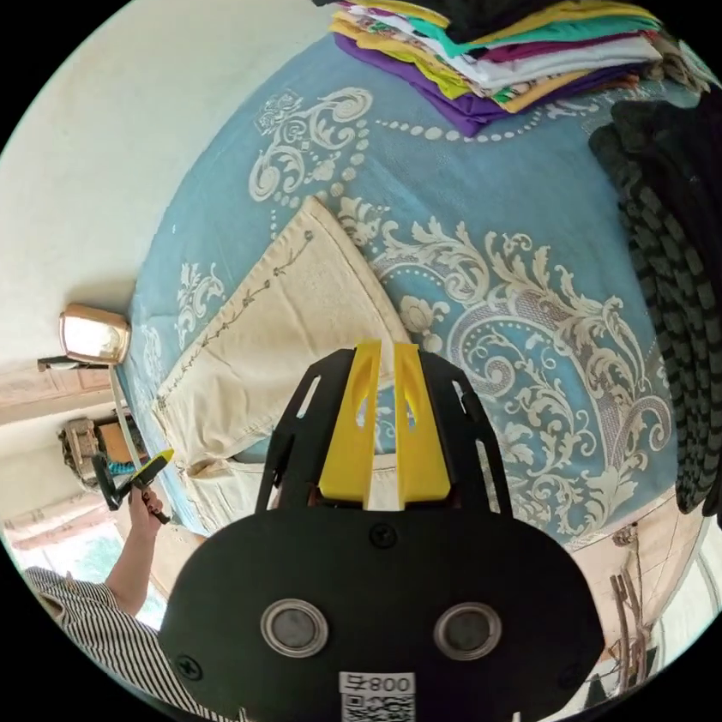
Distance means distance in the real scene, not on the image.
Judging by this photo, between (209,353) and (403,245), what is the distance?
383 millimetres

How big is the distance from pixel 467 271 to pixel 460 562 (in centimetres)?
20.1

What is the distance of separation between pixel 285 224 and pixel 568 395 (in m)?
0.364

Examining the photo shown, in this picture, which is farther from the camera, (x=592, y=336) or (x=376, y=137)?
(x=376, y=137)

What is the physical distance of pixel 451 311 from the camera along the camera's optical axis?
0.198m

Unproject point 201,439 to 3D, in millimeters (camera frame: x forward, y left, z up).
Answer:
(450, 352, -171)

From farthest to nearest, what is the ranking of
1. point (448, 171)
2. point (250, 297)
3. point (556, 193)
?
point (250, 297) → point (448, 171) → point (556, 193)

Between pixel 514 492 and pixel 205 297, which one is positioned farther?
pixel 205 297

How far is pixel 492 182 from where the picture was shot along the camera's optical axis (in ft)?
0.523

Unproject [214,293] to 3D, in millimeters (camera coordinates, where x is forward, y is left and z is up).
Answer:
(368, 256, 113)

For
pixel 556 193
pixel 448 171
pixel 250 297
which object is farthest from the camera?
pixel 250 297

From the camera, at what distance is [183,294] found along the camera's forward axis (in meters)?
0.426

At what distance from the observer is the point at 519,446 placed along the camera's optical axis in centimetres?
18.1

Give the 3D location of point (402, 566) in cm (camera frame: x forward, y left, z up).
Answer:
(4.0, -0.8, -4.4)

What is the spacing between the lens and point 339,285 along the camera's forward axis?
24.6 centimetres

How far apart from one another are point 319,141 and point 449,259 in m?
0.245

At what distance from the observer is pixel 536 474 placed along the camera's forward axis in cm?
17.4

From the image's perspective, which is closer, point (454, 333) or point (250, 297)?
point (454, 333)

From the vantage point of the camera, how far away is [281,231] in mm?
278

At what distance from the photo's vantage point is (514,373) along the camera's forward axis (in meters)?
0.179

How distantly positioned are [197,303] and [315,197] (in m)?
0.315

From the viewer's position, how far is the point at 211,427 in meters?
0.437

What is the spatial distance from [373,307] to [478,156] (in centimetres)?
18.6
